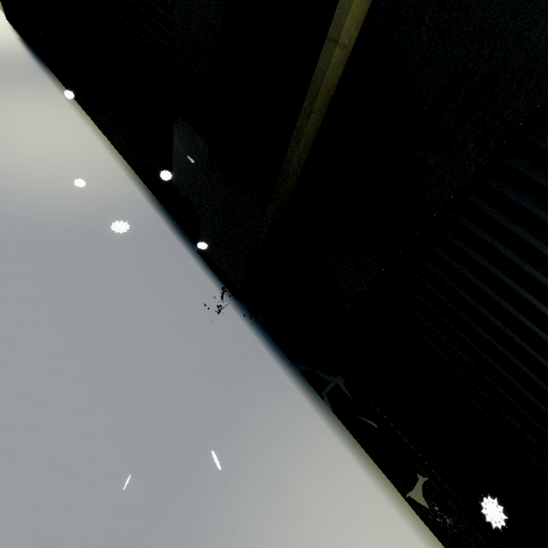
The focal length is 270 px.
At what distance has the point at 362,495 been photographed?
260 centimetres

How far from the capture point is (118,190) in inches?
161

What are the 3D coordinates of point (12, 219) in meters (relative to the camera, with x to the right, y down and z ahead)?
(-3.15, -0.65, 3.29)

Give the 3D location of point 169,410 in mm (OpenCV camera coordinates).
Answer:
(-977, 1282, 2572)

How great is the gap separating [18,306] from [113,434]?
1620mm

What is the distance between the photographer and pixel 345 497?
2561mm

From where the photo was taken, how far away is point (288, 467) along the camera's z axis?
2572 mm

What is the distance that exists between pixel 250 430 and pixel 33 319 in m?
2.39

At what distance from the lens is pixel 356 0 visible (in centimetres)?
140

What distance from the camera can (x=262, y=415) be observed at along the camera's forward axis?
2.78 m

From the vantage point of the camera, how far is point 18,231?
10.6 ft

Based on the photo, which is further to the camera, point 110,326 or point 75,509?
point 110,326

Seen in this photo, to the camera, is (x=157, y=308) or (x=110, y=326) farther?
(x=157, y=308)

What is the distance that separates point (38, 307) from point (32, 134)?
10.7 ft

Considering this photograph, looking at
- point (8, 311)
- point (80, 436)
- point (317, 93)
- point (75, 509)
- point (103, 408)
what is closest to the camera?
point (317, 93)

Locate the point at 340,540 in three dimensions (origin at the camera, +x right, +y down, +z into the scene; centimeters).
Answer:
(57, 229, 235)

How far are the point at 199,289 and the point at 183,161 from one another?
5.48ft

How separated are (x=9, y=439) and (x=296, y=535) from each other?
243 cm

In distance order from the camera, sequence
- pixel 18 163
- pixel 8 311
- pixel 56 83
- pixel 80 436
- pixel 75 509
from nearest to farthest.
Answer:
pixel 75 509 < pixel 80 436 < pixel 8 311 < pixel 18 163 < pixel 56 83

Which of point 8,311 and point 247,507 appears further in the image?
point 8,311

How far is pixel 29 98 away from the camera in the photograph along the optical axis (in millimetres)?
4816

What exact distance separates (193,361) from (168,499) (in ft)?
3.71

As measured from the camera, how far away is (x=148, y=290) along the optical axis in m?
3.25
